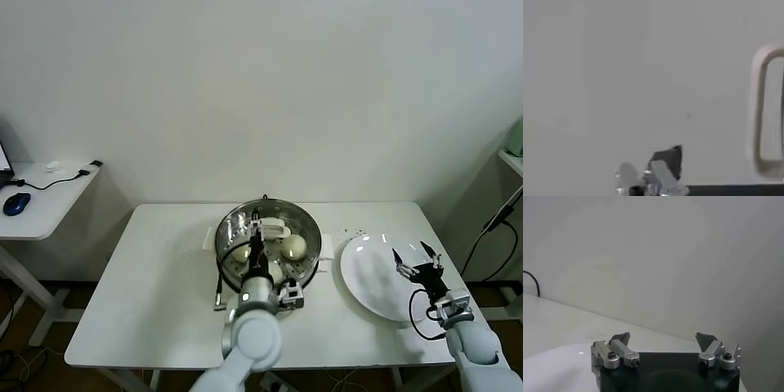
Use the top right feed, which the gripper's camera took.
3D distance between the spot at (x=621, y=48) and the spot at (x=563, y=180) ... 0.246 meters
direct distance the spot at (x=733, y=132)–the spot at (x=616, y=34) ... 0.253 meters
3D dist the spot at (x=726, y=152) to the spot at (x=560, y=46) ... 0.324 meters
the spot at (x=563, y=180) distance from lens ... 0.616 meters
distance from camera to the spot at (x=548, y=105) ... 0.592 meters
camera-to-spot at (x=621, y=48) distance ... 0.558 meters
